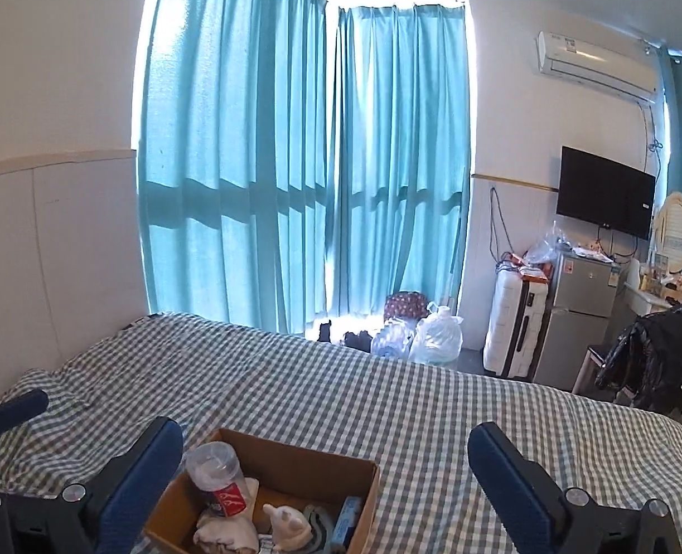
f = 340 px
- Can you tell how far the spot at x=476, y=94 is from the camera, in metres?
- 1.872 metres, roughly.
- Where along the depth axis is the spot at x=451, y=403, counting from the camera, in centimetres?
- That's 56.9 centimetres.
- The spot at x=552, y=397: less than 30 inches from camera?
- yep
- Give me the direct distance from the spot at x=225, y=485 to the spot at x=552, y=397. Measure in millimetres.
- Just about 605 millimetres.
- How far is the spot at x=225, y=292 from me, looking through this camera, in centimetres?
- 135.1 centimetres or so.
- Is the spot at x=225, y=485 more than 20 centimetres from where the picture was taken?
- yep
